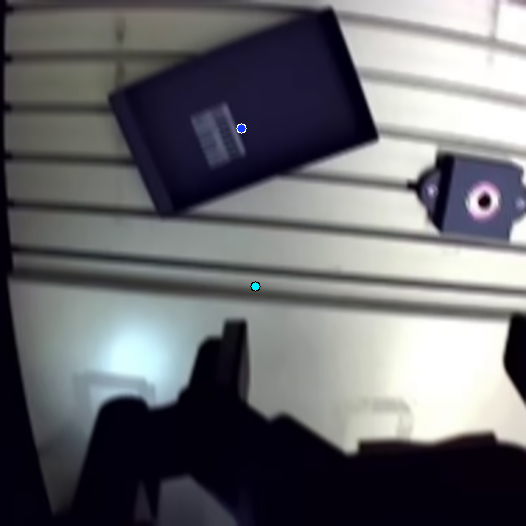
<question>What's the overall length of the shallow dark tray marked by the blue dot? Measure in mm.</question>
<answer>210</answer>
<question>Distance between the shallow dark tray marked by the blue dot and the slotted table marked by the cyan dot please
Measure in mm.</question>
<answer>159</answer>
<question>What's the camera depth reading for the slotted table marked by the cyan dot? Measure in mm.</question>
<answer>540</answer>
